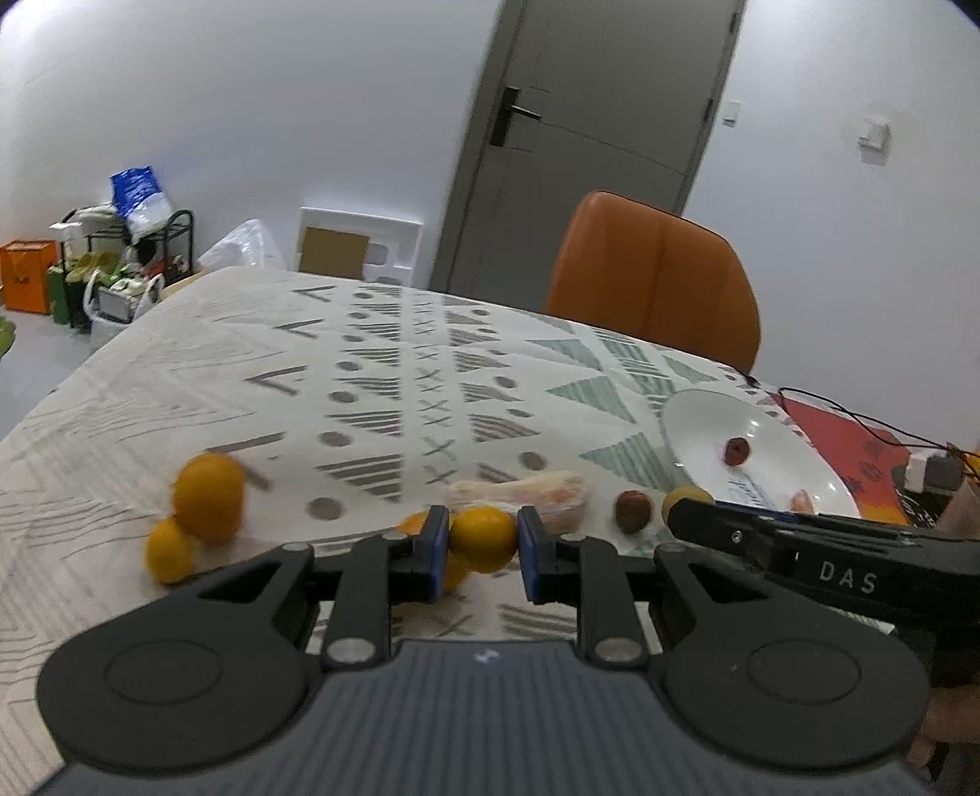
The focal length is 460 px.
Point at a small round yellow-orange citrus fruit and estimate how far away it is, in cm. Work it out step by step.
Location: (484, 539)
Edges: (483, 506), (483, 573)
Span in the image = 573 - 506 = 67 px
Real span ≈ 2.0 cm
Distance = focal length · real span / span in the image = 460 · 2.0 / 67 = 13.7 cm
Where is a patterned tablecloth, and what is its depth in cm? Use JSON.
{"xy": [392, 392], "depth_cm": 32.2}
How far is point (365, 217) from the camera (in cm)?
150.9
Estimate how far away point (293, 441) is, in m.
0.248
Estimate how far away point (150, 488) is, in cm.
19.1
